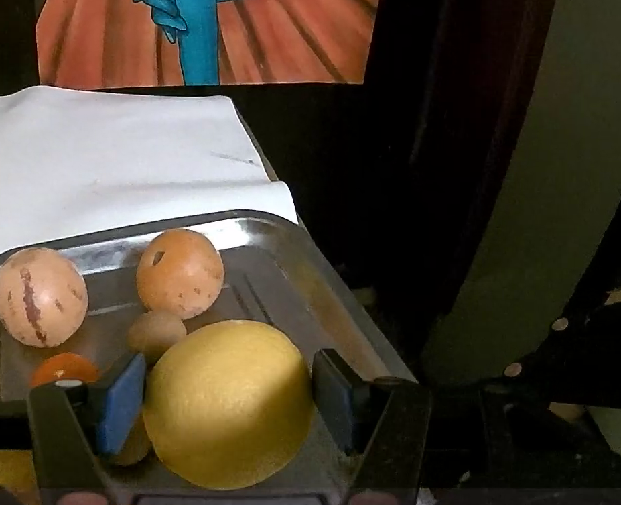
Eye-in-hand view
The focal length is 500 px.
how far past the spot at (168, 375) is the spot at (82, 212), depth-wise
About 175 millimeters
Which one is less deep in the scene, the spot at (263, 94) or the spot at (9, 90)?
The spot at (9, 90)
Estimate how far from the lens the spot at (29, 310) is.
About 204 millimeters
Which one is closer to the lens, the spot at (548, 38) or the spot at (494, 72), in this image?
The spot at (548, 38)
